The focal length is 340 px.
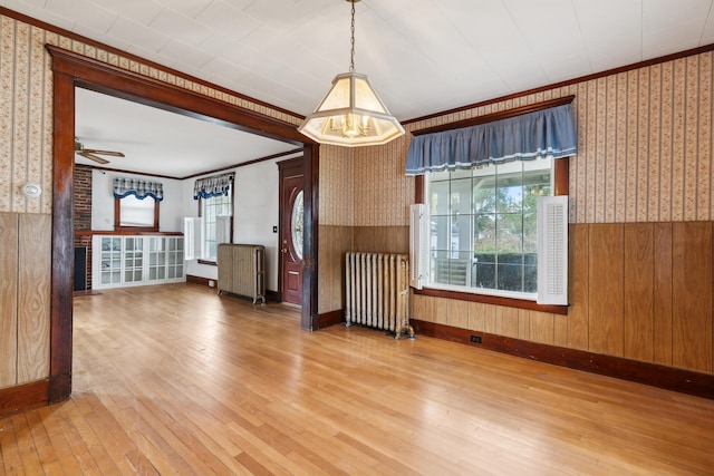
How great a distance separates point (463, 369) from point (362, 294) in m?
1.60

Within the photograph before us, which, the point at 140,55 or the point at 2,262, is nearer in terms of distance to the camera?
the point at 2,262

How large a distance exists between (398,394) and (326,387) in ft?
1.82

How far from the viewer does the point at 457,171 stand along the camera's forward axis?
12.7 feet

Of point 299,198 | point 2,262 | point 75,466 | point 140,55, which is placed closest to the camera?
point 75,466

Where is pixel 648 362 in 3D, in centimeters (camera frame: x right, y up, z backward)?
(235, -101, -275)

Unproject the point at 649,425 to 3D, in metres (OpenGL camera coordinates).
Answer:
(1.84, -1.18, -2.15)

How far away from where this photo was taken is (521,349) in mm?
3346

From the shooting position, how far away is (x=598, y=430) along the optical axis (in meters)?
2.08

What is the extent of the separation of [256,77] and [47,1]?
1.41m

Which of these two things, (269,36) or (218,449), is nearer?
(218,449)

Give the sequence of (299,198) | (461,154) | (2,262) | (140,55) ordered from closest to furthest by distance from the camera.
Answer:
(2,262) < (140,55) < (461,154) < (299,198)

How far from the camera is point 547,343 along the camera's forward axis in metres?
3.21

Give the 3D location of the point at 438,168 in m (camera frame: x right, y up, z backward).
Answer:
(0.92, 0.78, -3.84)

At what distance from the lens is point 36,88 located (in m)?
2.33

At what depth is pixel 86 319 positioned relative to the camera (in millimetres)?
4551

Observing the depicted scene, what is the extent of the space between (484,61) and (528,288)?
213 cm

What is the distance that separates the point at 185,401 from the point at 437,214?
3048 mm

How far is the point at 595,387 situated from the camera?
8.82ft

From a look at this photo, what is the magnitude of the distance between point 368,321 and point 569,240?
2342mm

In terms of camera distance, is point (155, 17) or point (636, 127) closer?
point (155, 17)

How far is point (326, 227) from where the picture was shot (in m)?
4.43

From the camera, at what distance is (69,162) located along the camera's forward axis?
245cm
